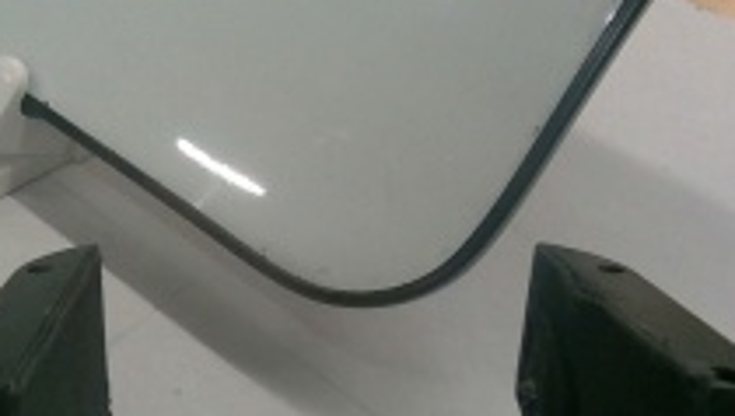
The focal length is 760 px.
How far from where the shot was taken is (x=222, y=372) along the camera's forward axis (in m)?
0.164

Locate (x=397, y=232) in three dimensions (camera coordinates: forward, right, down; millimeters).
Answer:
(149, 5, 5)

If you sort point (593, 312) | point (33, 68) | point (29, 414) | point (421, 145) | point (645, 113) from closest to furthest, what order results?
point (29, 414), point (593, 312), point (421, 145), point (33, 68), point (645, 113)

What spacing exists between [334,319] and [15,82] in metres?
0.094

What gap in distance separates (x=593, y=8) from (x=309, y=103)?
0.177 ft

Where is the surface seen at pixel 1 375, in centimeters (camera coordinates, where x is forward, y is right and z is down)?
(6.4, -3.3, 1.5)

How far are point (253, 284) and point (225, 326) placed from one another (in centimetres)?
1.5

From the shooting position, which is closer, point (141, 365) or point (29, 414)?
point (29, 414)

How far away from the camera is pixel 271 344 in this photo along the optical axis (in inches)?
6.83

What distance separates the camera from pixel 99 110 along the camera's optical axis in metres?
0.167

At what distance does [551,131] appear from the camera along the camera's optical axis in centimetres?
14.5

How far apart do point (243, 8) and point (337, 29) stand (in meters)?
0.021

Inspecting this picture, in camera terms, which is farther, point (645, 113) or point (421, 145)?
point (645, 113)

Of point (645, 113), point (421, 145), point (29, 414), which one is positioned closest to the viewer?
point (29, 414)

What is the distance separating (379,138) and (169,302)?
0.065 meters

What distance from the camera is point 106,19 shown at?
16.8cm

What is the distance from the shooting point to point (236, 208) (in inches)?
6.19

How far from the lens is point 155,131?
16.3cm

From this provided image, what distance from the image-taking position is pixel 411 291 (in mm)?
148

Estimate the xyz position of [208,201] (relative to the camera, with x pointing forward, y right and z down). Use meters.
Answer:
(0.159, -0.034, -0.001)

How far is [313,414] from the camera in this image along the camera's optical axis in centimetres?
16.3

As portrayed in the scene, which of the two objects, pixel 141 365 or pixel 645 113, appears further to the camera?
pixel 645 113

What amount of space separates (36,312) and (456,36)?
10.0cm
